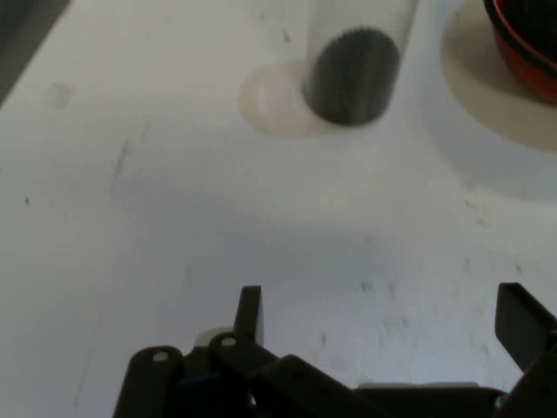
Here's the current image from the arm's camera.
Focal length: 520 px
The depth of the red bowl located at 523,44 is 13 inches.
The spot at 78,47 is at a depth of 17 inches.
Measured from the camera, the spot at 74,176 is 15 inches away.
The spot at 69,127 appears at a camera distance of 15 inches.
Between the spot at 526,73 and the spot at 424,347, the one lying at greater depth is the spot at 526,73.
